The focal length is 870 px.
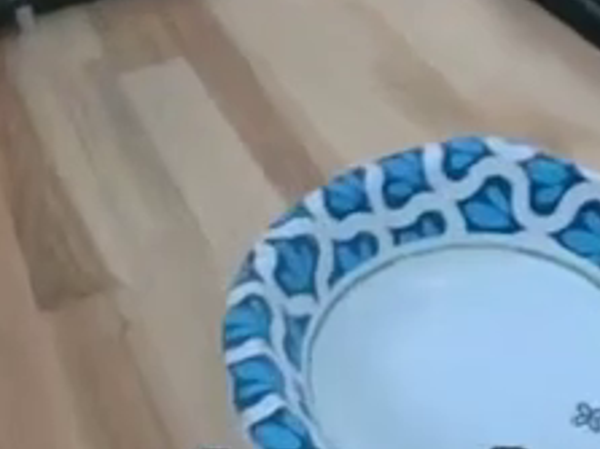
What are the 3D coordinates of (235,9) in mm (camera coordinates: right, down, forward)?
(-44, -143, 611)

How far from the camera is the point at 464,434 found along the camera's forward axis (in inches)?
12.11

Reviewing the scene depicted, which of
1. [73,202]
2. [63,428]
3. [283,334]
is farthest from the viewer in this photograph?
[73,202]

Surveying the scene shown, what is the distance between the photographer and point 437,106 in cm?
51.2

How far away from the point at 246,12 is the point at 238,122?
0.422ft

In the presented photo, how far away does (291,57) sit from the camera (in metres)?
0.559

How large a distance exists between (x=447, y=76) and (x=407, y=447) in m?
0.289

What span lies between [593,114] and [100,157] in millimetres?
273

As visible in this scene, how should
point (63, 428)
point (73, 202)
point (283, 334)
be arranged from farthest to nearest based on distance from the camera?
point (73, 202) > point (63, 428) > point (283, 334)

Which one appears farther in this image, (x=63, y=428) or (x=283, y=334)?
(x=63, y=428)

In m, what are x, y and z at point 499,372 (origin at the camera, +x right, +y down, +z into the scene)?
(0.076, 0.057, 0.333)

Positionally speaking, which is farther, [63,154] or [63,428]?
[63,154]

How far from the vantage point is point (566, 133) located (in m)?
0.485

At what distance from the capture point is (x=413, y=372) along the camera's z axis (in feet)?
1.088

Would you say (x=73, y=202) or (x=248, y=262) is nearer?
(x=248, y=262)

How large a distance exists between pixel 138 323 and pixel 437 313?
13.5 cm

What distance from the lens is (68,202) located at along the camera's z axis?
464mm

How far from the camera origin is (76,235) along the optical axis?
0.442m

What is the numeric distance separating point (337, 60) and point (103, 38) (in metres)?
0.158

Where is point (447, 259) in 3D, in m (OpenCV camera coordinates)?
(0.062, 0.015, 0.370)

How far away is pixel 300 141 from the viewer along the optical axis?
49.2cm

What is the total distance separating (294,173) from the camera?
471 mm

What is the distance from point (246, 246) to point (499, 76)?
0.199 meters
